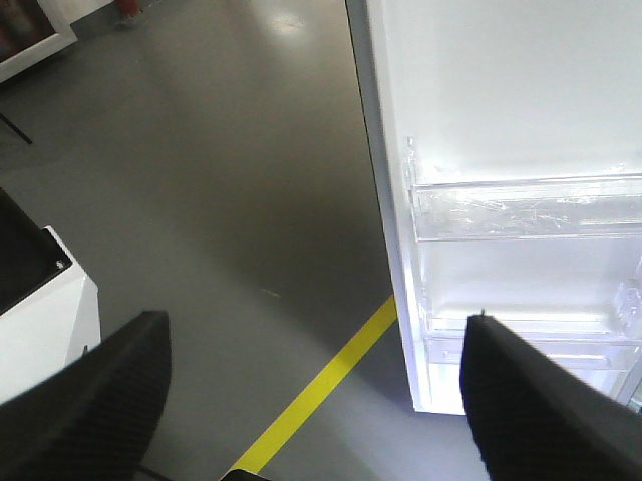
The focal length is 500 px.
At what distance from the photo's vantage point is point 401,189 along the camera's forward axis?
1.759 ft

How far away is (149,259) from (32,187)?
90.6cm

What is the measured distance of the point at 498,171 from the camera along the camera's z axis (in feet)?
1.816

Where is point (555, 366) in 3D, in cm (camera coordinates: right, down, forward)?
(4.3, 2.6, 9.3)

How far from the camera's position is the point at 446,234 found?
0.526m

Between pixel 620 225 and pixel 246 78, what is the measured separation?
2.113 meters

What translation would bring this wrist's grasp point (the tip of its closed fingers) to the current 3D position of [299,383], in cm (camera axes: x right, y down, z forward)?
(-5.7, 35.2, 110.5)

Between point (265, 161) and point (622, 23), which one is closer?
point (622, 23)

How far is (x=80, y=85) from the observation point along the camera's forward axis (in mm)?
2797

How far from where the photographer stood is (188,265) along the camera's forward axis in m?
1.597

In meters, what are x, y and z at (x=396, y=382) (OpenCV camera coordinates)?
(0.172, 0.360, 1.163)

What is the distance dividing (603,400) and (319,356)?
1217 millimetres

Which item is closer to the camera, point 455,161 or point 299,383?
point 455,161

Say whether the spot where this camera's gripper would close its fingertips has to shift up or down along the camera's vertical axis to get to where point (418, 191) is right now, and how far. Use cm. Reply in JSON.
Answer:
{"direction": "up", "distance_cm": 6.5}

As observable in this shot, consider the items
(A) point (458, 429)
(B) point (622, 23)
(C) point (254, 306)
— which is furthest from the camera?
(C) point (254, 306)

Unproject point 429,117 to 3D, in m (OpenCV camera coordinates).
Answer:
(0.108, -0.111, 0.503)

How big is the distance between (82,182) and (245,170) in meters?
0.747

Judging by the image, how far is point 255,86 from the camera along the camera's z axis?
2301 millimetres

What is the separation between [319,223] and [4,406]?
4.935ft

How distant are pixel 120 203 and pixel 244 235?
0.610 meters

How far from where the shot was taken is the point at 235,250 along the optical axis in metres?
1.593

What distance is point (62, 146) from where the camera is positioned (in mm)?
2361

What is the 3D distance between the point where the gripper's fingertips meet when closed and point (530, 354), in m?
0.047

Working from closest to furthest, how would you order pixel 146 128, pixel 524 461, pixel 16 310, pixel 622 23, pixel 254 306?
pixel 524 461 → pixel 622 23 → pixel 16 310 → pixel 254 306 → pixel 146 128

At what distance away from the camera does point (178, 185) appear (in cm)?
190.6

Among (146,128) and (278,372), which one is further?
(146,128)

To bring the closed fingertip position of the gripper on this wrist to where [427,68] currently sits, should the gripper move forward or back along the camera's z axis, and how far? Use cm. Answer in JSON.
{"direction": "forward", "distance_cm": 34.4}
